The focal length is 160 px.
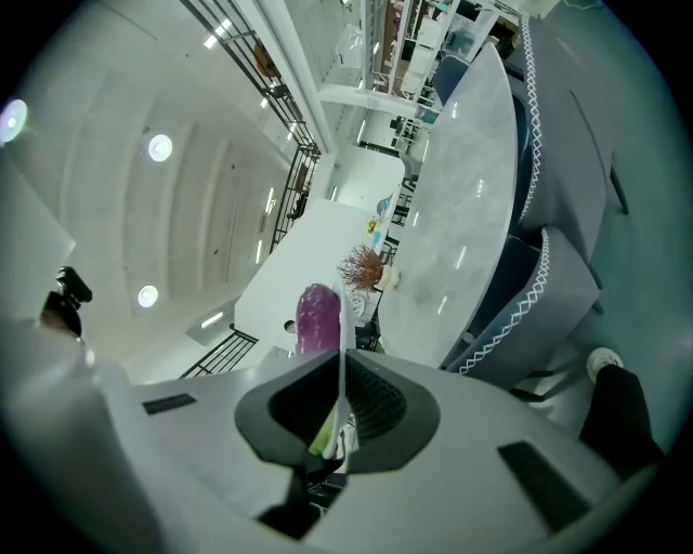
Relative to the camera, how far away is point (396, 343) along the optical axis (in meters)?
0.556

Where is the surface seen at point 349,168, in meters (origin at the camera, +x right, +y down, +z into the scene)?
(0.185, -4.228, 5.936)

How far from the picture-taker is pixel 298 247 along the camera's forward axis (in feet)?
12.451

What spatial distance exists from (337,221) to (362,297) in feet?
5.942

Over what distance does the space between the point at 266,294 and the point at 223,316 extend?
13.990 feet

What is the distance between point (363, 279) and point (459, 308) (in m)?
0.478

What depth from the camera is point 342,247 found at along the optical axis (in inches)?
143.54

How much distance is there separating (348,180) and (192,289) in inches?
303.60

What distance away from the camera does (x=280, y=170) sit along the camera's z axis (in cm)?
735.3

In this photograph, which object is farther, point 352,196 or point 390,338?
point 352,196

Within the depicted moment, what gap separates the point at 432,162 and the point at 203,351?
607.6 centimetres

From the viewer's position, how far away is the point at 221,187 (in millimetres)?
4961

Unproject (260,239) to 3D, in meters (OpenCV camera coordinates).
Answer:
(-4.601, -1.841, 8.309)

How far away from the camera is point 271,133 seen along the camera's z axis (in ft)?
17.814

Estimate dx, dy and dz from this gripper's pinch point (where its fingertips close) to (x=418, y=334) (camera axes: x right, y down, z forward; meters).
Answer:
(0.218, 0.124, 0.324)

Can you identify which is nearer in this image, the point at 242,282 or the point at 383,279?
the point at 383,279

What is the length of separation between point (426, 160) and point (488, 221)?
76.3 cm

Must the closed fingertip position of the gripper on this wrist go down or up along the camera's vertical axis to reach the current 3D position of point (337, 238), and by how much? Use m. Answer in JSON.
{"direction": "up", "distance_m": 0.834}

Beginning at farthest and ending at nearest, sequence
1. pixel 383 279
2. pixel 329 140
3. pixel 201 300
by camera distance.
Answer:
1. pixel 201 300
2. pixel 329 140
3. pixel 383 279

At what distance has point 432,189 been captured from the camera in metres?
0.604

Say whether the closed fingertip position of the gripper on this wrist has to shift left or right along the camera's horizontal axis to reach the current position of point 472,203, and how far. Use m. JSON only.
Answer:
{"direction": "right", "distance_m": 0.319}

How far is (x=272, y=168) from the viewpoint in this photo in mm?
6810

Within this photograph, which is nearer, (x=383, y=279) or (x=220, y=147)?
(x=383, y=279)

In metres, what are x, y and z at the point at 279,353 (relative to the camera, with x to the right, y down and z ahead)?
(-2.133, 2.644, 4.895)

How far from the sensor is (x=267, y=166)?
650.3 centimetres

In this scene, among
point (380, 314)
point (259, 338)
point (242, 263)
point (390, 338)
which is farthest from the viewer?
point (242, 263)

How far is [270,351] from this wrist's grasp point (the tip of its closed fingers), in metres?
5.297
